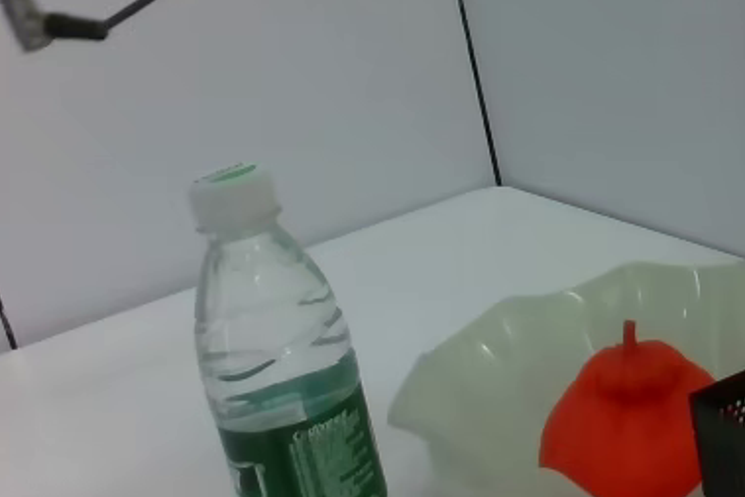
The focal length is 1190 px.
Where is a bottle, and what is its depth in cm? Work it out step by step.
Pixel: (270, 329)
Edge pixels: (208, 402), (357, 362)
Span in pixels = sqrt((357 - 208)^2 + (402 - 362)^2) = 154 px
Actual span: about 5.9 cm
Depth = focal length * actual span / span in pixels = 1190 * 5.9 / 154 = 45.6 cm
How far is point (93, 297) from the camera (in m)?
0.885
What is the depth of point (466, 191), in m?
1.013
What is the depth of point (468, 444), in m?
0.532
